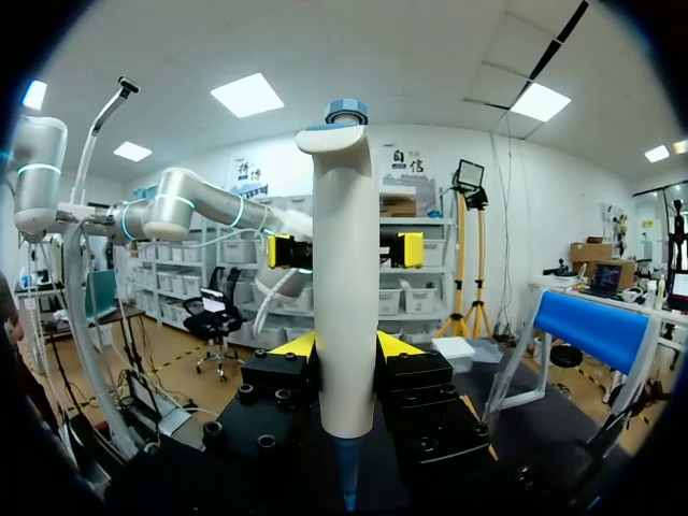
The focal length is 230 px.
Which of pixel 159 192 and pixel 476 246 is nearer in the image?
pixel 159 192

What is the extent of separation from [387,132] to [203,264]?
260.3cm

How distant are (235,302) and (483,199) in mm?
2605

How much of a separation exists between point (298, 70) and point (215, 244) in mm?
2035

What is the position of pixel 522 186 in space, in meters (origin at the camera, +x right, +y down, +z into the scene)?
(2.224, -0.819, 2.178)

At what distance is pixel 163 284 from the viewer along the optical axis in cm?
231.5

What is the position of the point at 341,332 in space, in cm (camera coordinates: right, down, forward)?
(-0.3, 2.9, 7.8)

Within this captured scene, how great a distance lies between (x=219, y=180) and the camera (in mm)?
2744

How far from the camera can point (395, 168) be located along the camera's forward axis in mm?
2411

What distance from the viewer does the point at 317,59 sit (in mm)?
1344

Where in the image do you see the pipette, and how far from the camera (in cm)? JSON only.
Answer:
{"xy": [346, 268], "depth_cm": 7.7}

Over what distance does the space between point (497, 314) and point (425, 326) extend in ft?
3.272

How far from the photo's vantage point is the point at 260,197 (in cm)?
209.4

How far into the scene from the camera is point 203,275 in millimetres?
2129

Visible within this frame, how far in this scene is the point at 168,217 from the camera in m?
0.409

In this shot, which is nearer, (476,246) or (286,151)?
(476,246)

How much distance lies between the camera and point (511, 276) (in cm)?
218.5

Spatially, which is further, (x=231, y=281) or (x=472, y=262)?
(x=472, y=262)
